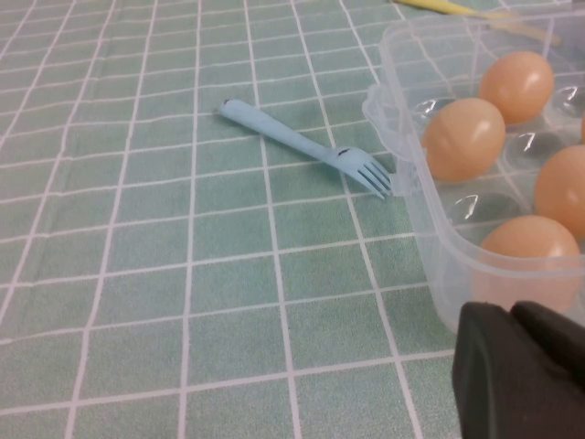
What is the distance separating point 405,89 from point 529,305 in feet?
1.042

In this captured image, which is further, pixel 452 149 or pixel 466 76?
pixel 466 76

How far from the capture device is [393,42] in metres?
0.374

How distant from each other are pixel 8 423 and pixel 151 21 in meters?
0.462

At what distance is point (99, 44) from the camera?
0.560 metres

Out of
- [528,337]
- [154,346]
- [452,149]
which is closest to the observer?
[528,337]

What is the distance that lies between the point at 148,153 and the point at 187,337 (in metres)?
0.174

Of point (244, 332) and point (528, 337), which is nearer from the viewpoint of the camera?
point (528, 337)

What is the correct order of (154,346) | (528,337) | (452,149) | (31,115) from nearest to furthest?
(528,337)
(154,346)
(452,149)
(31,115)

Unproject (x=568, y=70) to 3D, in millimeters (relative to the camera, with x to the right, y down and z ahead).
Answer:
(203, -114, 416)

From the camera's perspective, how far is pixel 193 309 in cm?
28.6

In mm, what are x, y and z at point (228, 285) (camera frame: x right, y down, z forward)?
(-35, 33, 297)

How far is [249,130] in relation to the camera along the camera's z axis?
1.347 feet

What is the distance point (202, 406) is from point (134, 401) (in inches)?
1.24

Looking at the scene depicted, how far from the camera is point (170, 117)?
43.7 centimetres

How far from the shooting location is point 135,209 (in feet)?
1.159

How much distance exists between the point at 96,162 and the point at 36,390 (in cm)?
18.5

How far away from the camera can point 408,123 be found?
0.904ft

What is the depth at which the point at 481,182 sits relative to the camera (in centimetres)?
33.3

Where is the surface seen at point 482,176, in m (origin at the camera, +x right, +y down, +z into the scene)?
(0.113, -0.029, 0.336)

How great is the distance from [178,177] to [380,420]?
215 mm

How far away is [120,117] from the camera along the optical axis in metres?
0.444

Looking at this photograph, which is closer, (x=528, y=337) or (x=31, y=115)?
(x=528, y=337)
